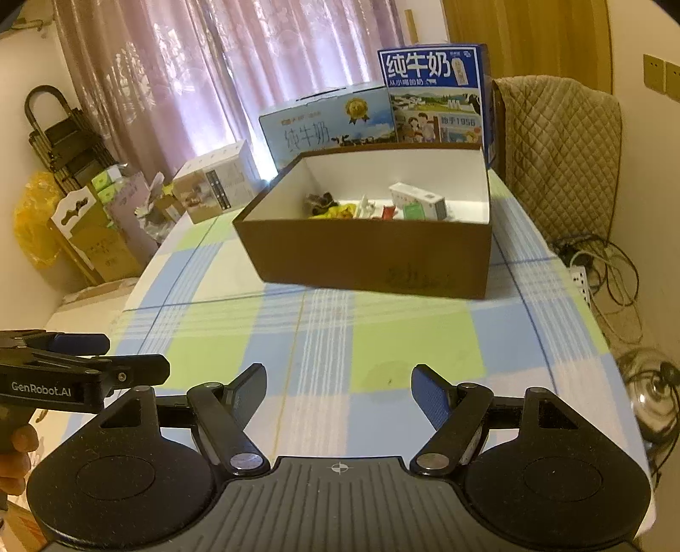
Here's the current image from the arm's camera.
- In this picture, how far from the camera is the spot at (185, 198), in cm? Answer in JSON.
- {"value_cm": 68}
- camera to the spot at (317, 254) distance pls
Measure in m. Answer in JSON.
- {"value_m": 0.42}
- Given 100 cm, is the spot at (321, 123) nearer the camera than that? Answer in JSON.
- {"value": true}
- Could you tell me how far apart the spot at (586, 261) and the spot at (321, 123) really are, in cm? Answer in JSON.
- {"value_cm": 82}
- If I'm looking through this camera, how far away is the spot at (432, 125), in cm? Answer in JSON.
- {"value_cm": 61}
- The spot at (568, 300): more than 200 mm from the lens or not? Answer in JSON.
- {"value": true}
